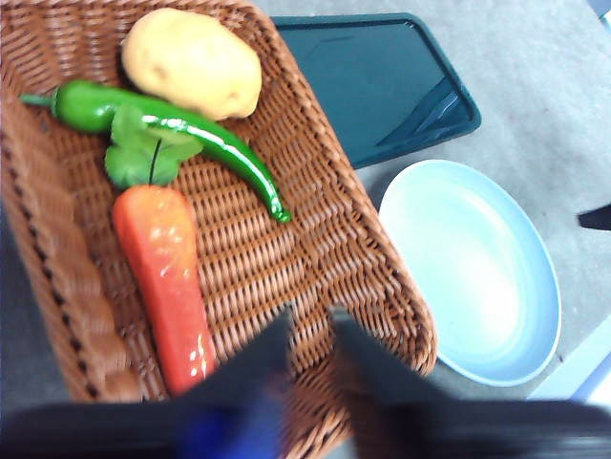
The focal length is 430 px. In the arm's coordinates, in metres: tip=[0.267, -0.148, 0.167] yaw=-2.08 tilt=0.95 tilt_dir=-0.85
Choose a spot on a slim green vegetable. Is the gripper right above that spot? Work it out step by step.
Slim green vegetable: at (83, 104)
Where the gripper would land: (206, 394)
Offset right in the picture ≈ -0.099 m
Offset up in the picture ≈ 0.150 m
Picture right, in the arm's axes = (cos(yaw), sin(yaw)) = (cos(-2.08), sin(-2.08)) = (-0.487, -0.873)
Picture up, in the arm's axes = (-sin(yaw), cos(yaw)) = (0.873, -0.487)
Move = offset right × picture right + offset up × picture up = -0.099 × (-0.487, -0.873) + 0.150 × (0.873, -0.487) = (0.179, 0.013) m
New position = tip + move = (0.267, -0.148) + (0.179, 0.013) = (0.446, -0.135) m
Distance to move = √(0.179² + 0.013²) = 0.179 m
Lined up (within 0.02 m)? 0.179 ≥ 0.02, so no
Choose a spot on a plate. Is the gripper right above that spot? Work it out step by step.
Plate: at (472, 249)
Where the gripper would land: (206, 394)
Offset right in the picture ≈ 0.233 m
Offset up in the picture ≈ 0.142 m
Picture right, in the arm's axes = (cos(yaw), sin(yaw)) = (cos(-2.08), sin(-2.08)) = (-0.487, -0.873)
Picture up, in the arm's axes = (-sin(yaw), cos(yaw)) = (0.873, -0.487)
Move = offset right × picture right + offset up × picture up = 0.233 × (-0.487, -0.873) + 0.142 × (0.873, -0.487) = (0.010, -0.273) m
New position = tip + move = (0.267, -0.148) + (0.010, -0.273) = (0.277, -0.421) m
Distance to move = √(0.010² + (-0.273)²) = 0.273 m
Lined up (within 0.02 m)? 0.273 ≥ 0.02, so no
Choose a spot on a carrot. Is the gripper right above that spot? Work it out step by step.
Carrot: at (151, 215)
Where the gripper would land: (206, 394)
Offset right in the picture ≈ -0.050 m
Offset up in the picture ≈ 0.084 m
Picture right, in the arm's axes = (cos(yaw), sin(yaw)) = (cos(-2.08), sin(-2.08)) = (-0.487, -0.873)
Picture up, in the arm's axes = (-sin(yaw), cos(yaw)) = (0.873, -0.487)
Move = offset right × picture right + offset up × picture up = -0.050 × (-0.487, -0.873) + 0.084 × (0.873, -0.487) = (0.098, 0.003) m
New position = tip + move = (0.267, -0.148) + (0.098, 0.003) = (0.365, -0.145) m
Distance to move = √(0.098² + 0.003²) = 0.098 m
Lined up (within 0.02 m)? 0.098 ≥ 0.02, so no
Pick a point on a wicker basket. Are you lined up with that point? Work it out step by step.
Wicker basket: at (331, 255)
Where the gripper would land: (206, 394)
Offset right in the picture ≈ 0.072 m
Offset up in the picture ≈ 0.092 m
Picture right, in the arm's axes = (cos(yaw), sin(yaw)) = (cos(-2.08), sin(-2.08)) = (-0.487, -0.873)
Picture up, in the arm's axes = (-sin(yaw), cos(yaw)) = (0.873, -0.487)
Move = offset right × picture right + offset up × picture up = 0.072 × (-0.487, -0.873) + 0.092 × (0.873, -0.487) = (0.045, -0.108) m
New position = tip + move = (0.267, -0.148) + (0.045, -0.108) = (0.312, -0.256) m
Distance to move = √(0.045² + (-0.108)²) = 0.117 m
Lined up (within 0.02 m)? 0.117 ≥ 0.02, so no
